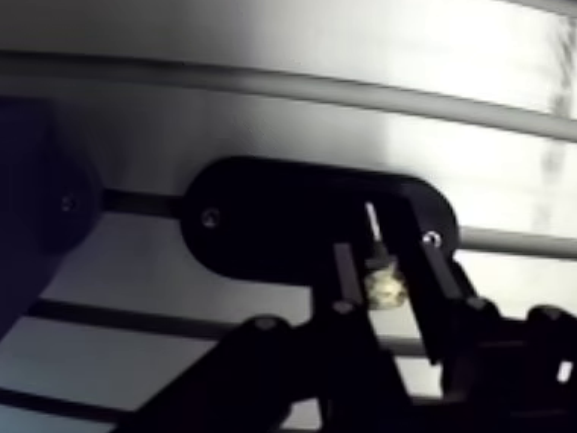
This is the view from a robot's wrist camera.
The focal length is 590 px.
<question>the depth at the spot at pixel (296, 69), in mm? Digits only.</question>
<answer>206</answer>
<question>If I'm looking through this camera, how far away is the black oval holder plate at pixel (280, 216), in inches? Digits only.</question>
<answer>8.2</answer>
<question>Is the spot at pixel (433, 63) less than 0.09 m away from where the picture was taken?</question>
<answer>No.</answer>
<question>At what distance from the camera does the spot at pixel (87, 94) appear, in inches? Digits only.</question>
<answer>8.1</answer>
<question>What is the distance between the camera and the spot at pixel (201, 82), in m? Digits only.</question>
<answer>0.211</answer>
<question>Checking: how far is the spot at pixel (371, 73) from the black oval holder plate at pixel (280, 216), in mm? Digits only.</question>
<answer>62</answer>
